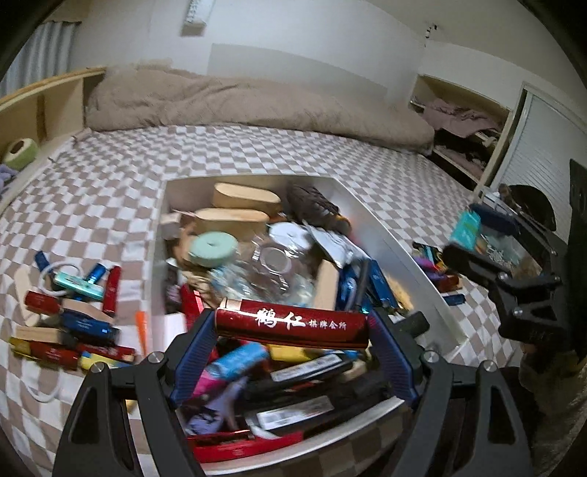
- For the red lighter at column 292, row 326 and the surface at column 419, row 169, which is farther from the camera?
- That's the surface at column 419, row 169.
- Straight-line distance, the surface at column 419, row 169 to the surface at column 251, row 422?
- 123.6 cm
- How far is the white box at column 393, row 244 from where the picture was taken?
- It's 25.7 cm away.
- What distance separates the surface at column 299, row 122 from the camera?
- Looks like 90.5 cm.
- how far apart the white box at column 393, row 244 and the red lighter at column 292, row 326
- Roughly 20.3 cm in a straight line.
